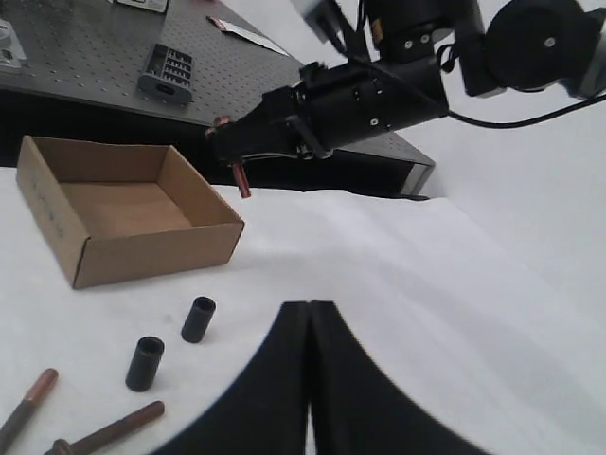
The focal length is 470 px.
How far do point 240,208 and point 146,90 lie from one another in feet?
0.653

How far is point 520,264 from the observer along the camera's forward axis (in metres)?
0.813

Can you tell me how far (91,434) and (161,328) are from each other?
10.4 centimetres

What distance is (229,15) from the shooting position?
142.0 centimetres

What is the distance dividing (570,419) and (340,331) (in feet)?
1.667

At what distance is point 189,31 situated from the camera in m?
1.012

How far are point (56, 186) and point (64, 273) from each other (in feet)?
0.225

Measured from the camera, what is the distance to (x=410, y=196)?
0.937 meters

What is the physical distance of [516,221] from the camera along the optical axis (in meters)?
0.837

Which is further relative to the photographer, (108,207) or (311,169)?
(311,169)

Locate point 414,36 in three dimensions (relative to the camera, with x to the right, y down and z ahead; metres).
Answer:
(0.075, -0.116, 0.319)

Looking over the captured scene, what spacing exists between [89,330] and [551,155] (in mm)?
750

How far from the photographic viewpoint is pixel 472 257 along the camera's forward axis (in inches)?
29.61

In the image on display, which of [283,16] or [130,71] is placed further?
[283,16]

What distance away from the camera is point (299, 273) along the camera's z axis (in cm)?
50.6

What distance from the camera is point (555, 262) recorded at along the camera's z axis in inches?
31.01

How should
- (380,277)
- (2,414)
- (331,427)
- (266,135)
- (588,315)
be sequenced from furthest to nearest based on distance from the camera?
(588,315)
(380,277)
(266,135)
(2,414)
(331,427)

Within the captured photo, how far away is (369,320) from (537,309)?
339 mm

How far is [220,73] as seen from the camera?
0.837m

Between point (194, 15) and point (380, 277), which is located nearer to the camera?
point (380, 277)

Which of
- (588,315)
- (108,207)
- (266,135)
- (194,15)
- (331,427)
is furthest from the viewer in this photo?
(194,15)

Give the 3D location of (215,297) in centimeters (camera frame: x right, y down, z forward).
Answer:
(-7.8, 8.0, 41.7)

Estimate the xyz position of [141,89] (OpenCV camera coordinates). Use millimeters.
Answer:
(-209, -152, 606)
